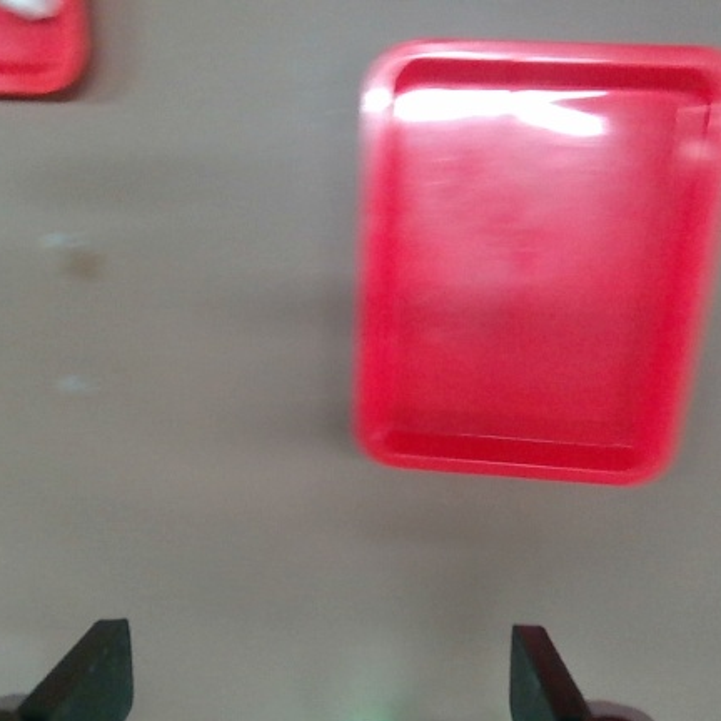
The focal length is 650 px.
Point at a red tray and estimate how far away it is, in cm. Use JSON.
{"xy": [549, 182], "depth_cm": 49.8}
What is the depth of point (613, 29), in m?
0.460
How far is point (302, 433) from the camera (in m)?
0.592
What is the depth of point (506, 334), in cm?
54.0
